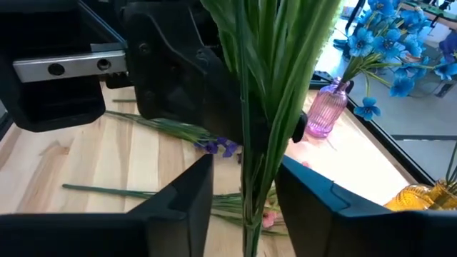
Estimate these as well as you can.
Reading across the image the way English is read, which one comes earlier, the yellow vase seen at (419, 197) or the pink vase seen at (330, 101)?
the pink vase
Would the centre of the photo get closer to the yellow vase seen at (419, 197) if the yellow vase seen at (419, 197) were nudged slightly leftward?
yes
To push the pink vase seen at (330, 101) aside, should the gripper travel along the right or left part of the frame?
right
